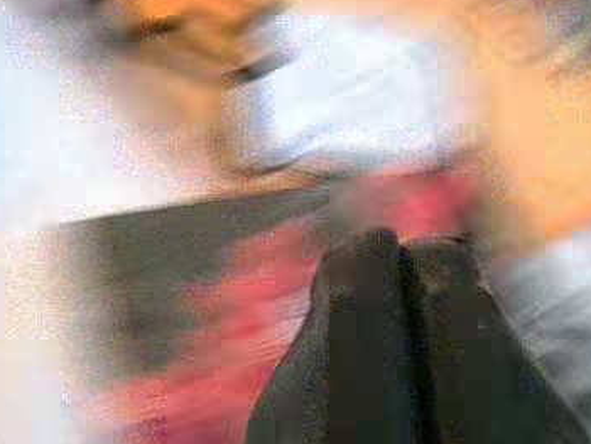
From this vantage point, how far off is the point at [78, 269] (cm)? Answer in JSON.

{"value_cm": 18.7}

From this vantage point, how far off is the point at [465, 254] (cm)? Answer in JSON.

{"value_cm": 8.7}

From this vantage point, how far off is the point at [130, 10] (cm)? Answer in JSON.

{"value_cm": 23.6}

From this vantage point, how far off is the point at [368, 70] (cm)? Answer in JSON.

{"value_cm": 26.9}

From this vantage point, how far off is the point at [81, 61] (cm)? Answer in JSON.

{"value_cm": 23.6}

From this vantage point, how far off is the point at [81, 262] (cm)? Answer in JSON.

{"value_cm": 18.9}

